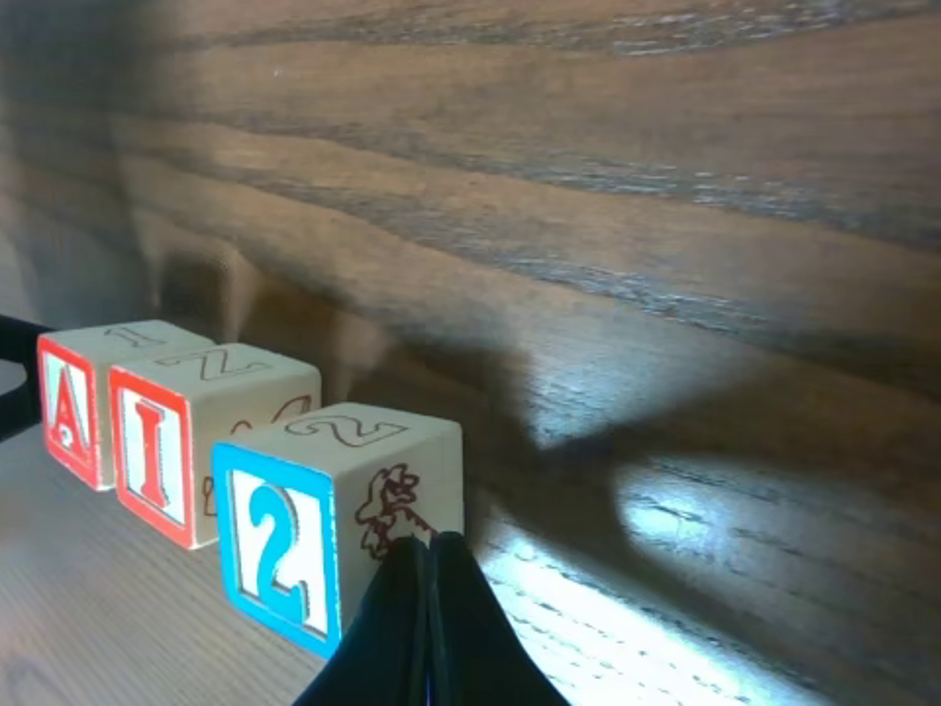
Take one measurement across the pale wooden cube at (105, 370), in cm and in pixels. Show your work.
Physical size ≈ 3.6 cm
Opposite edges: (50, 451), (139, 322)
Apparent size = √((139 - 50)² + (451 - 322)²) = 157 px
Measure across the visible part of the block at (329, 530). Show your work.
Physical size ≈ 3.9 cm
Opposite edges: (223, 541), (461, 517)
Apparent size = √((461 - 223)² + (541 - 517)²) = 239 px
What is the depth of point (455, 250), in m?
0.103
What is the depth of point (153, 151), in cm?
15.7
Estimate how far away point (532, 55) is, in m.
0.090
